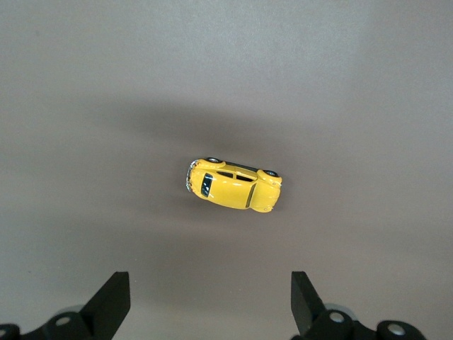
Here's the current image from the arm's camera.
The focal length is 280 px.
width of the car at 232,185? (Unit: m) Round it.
0.05 m
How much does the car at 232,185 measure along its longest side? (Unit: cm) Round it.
10 cm
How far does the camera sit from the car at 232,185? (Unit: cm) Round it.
29 cm
